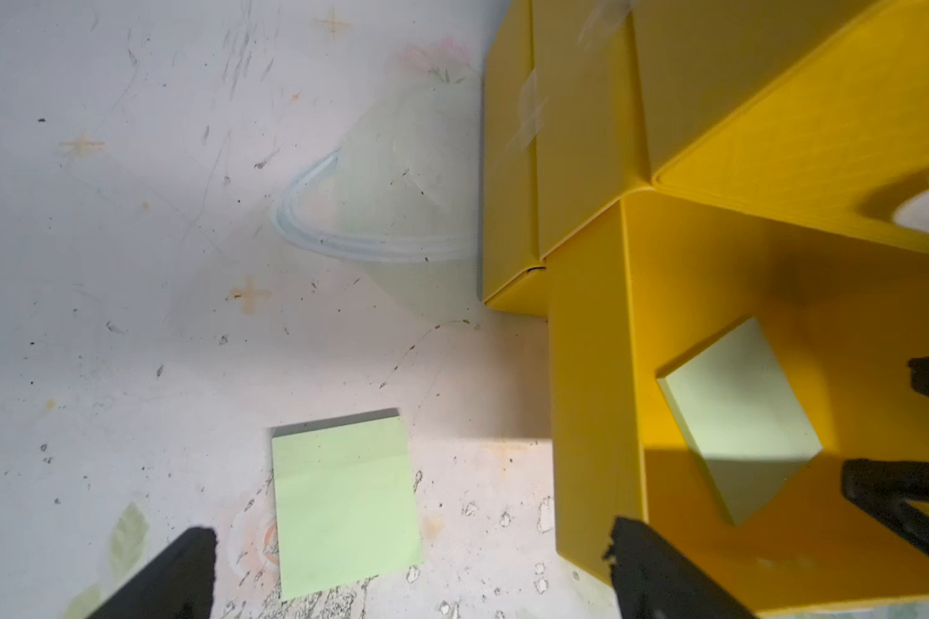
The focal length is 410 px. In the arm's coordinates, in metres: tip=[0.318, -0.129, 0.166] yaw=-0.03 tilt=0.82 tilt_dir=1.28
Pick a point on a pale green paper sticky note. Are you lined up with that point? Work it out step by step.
Pale green paper sticky note: at (346, 511)
Spot straight below the gripper: (341, 475)
Error right in the picture ≈ 0.004 m
Error up in the picture ≈ -0.017 m
Picture right, in the arm's axes = (cos(yaw), sin(yaw)) = (cos(-0.03), sin(-0.03)) = (1.000, -0.030)
Picture up, in the arm's axes = (-sin(yaw), cos(yaw)) = (0.030, 1.000)
Move = error right × picture right + error up × picture up = 0.004 × (1.000, -0.030) + (-0.017) × (0.030, 1.000) = (0.003, -0.017) m
Goal = tip + move = (0.318, -0.129) + (0.003, -0.017) = (0.321, -0.146) m
Distance to move = √(0.003² + (-0.017)²) = 0.017 m
Lined up (within 0.02 m)? 0.017 < 0.02, so yes
